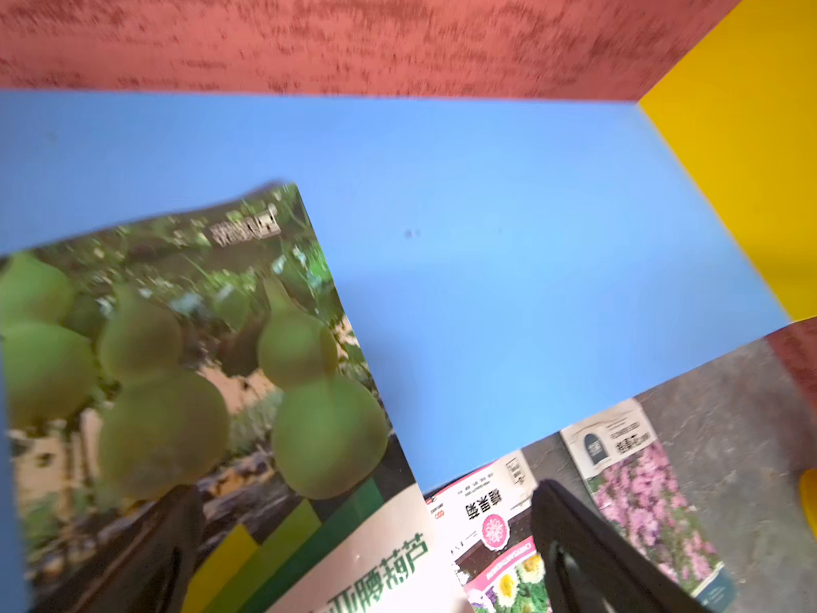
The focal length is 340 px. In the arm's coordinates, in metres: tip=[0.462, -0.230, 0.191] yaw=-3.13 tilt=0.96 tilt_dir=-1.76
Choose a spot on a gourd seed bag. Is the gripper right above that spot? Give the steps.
Gourd seed bag: pixel (197, 371)
Where the gripper would land: (342, 496)
Offset right in the picture ≈ -0.055 m
Offset up in the picture ≈ 0.038 m
Picture right, in the arm's axes = (cos(yaw), sin(yaw)) = (cos(-3.13), sin(-3.13)) = (-1.000, -0.012)
Picture up, in the arm's axes = (-sin(yaw), cos(yaw)) = (0.012, -1.000)
Move = offset right × picture right + offset up × picture up = -0.055 × (-1.000, -0.012) + 0.038 × (0.012, -1.000) = (0.055, -0.037) m
Target = tip + move = (0.462, -0.230) + (0.055, -0.037) = (0.517, -0.267) m
Distance to move = √(0.055² + (-0.037)²) = 0.066 m
Lined up (within 0.02 m)? 0.066 ≥ 0.02, so no
